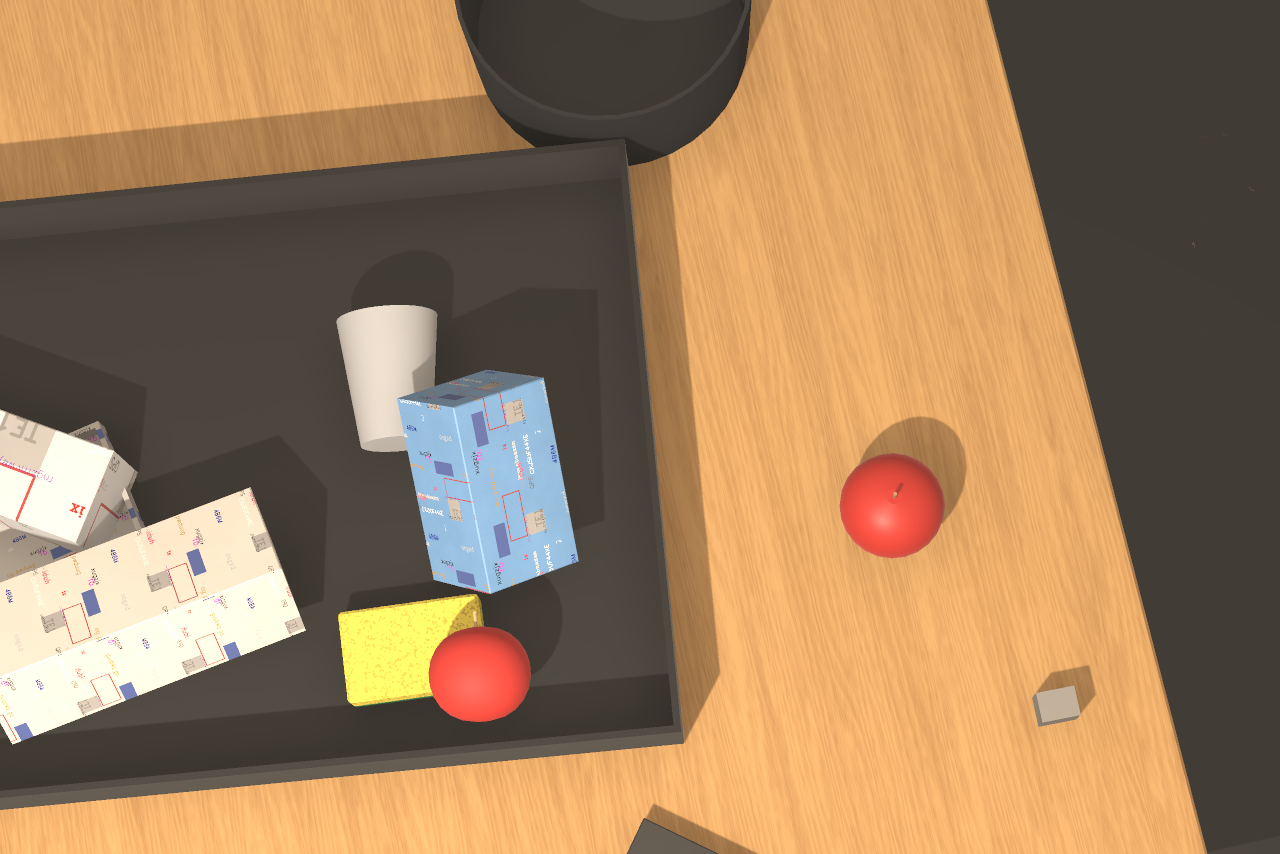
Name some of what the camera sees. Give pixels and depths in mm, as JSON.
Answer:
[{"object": "cup", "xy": [386, 367], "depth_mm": 1902}, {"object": "box", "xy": [488, 480], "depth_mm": 1833}]

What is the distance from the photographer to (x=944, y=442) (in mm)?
1944

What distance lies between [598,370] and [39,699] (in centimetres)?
43.4

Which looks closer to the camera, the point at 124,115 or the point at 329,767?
the point at 329,767

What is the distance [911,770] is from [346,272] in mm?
516

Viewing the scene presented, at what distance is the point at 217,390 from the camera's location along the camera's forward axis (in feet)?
6.458

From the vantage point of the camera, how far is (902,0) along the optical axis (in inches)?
79.17

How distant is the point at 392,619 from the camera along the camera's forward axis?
1902mm

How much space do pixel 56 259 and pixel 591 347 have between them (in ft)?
1.245

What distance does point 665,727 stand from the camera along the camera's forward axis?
1836 mm

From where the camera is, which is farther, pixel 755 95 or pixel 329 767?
pixel 755 95

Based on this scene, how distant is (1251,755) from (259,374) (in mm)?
1271

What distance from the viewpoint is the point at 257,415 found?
196.4 cm

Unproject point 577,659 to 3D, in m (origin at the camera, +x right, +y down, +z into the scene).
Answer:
(-0.042, 0.156, 1.920)

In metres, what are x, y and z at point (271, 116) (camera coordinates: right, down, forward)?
(-0.259, -0.218, 2.012)

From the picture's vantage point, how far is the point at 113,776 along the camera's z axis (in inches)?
75.42

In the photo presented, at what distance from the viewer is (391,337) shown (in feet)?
6.246
